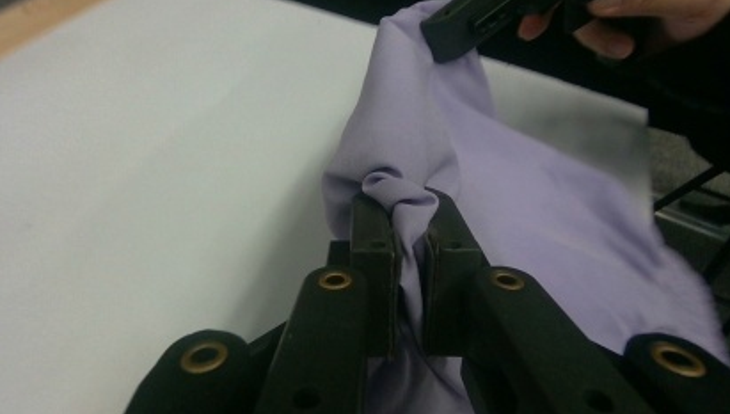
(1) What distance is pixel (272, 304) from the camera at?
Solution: approximately 204 mm
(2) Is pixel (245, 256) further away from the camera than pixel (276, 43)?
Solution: nope
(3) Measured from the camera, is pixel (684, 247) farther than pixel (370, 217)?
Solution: yep
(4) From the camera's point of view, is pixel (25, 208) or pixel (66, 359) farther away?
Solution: pixel (25, 208)
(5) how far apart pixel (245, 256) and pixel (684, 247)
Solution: approximately 1199 mm
